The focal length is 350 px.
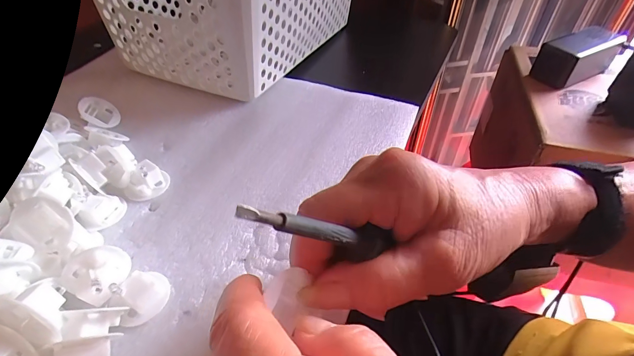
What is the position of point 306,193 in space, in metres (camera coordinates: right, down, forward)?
(-0.008, 0.011, 0.266)

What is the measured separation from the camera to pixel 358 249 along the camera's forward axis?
0.472 ft

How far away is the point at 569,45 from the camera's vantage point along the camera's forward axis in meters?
0.50

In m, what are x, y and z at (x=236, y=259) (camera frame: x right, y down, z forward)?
(-0.052, 0.053, 0.229)

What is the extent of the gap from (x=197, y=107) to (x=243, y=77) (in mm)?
60

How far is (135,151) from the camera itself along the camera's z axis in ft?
0.98

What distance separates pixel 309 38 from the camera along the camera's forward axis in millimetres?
422

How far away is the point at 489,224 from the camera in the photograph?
0.15 meters

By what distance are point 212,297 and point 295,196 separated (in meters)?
0.09

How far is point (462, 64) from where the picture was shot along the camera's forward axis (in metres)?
0.73

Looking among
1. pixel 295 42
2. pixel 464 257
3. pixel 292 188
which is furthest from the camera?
pixel 295 42

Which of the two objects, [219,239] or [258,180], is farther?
[258,180]

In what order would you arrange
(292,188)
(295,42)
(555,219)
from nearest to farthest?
(555,219)
(292,188)
(295,42)

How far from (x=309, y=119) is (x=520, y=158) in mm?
487

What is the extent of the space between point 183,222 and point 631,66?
562 millimetres

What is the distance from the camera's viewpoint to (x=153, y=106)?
1.220ft

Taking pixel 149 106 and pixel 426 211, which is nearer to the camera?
pixel 426 211

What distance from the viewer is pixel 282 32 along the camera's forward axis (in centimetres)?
35.4

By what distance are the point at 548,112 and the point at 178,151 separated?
0.45 metres

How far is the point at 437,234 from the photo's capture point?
0.14m

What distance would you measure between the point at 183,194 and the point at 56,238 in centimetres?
8.3

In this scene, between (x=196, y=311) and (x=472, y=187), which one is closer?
(x=472, y=187)

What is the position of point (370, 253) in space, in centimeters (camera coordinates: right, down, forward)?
(2.2, 3.1, 14.4)
